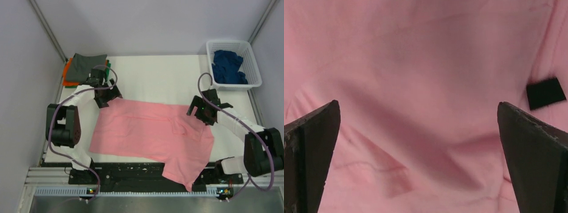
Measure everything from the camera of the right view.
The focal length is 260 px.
the small black tag @ 545,93, width
Give it in m.
Answer: 0.020 metres
Tell me the distance from the viewpoint to the small black tag @ 545,93. Give it in m.
Answer: 0.160 metres
